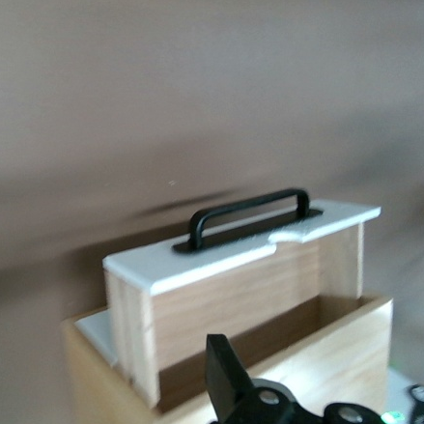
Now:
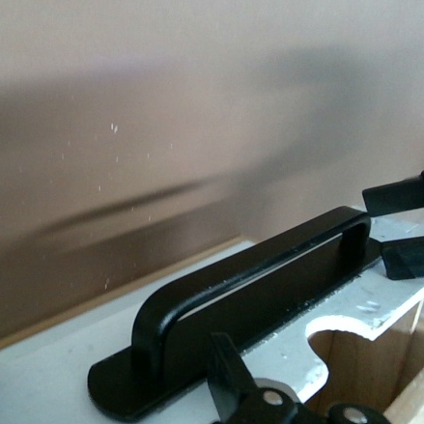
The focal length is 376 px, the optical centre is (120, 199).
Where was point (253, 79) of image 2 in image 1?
[254, 147]
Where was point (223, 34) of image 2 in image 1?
[232, 123]
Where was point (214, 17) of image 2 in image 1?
[226, 115]
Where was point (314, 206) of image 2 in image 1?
hidden
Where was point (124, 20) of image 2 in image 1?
[176, 121]
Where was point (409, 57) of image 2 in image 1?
[375, 126]
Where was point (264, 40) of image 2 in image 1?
[258, 124]
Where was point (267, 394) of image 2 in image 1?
on the gripper
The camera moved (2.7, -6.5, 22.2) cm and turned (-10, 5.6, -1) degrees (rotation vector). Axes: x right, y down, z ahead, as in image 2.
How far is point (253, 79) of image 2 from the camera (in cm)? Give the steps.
In image 1: (254, 147)
Lens distortion: small
With the camera's turn undone = (254, 147) rotated by (10, -5.6, 1) degrees = (220, 82)
Disparity in x = 220 - 253 = -33 px
Pixels from centre = 220 - 120 = 100 px
Depth = (focal length * move right - pixels from centre * move ahead) / disparity = (376 * 2.7 - 100 * 22.2) / (-33) = (1015.2 - 2220) / (-33) = -1204.8 / (-33) = 36.5 cm
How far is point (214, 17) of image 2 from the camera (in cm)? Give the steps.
In image 1: (226, 115)
Lens distortion: small
With the camera's turn undone = (226, 115) rotated by (10, -5.6, 1) degrees = (194, 47)
Disparity in y = 47 - 17 = 30 px
Pixels from centre = 47 - 199 = -152 px
Depth = (focal length * move down - pixels from centre * move ahead) / disparity = (376 * (-6.5) - (-152) * 22.2) / 30 = (-2444 - (-3374.4)) / 30 = 930.4 / 30 = 31.0 cm
